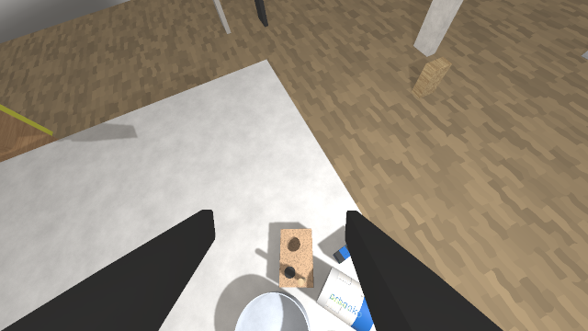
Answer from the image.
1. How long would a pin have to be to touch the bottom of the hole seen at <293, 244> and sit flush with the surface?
about 27mm
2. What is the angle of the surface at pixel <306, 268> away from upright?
about 90°
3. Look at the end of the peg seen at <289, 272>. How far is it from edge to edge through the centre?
about 21mm
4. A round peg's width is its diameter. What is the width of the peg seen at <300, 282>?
about 11mm
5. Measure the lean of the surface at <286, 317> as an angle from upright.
about 90°
